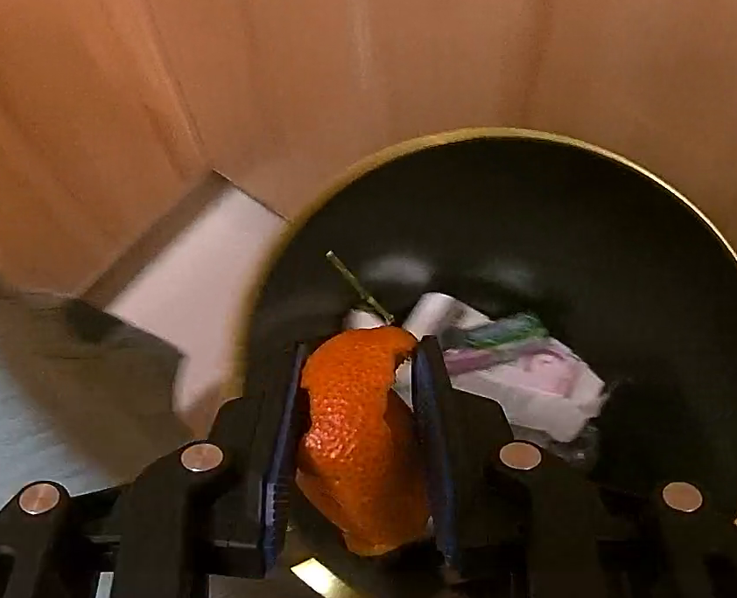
Comparing how far the spot at pixel 103,517 and the orange peel located at 361,429 are from the camera, the nearer is the spot at pixel 103,517.
The spot at pixel 5,500 has a depth from the camera of 15.9 cm.
Measured in 3D, the distance from the spot at pixel 159,15 to the orange peel located at 361,429 is 56.9 cm.
Comparing how far the spot at pixel 677,441 and the spot at pixel 159,15 are from the camera, the farther is the spot at pixel 159,15.
From where the picture was taken, the spot at pixel 131,504 is about 6.7 cm away.
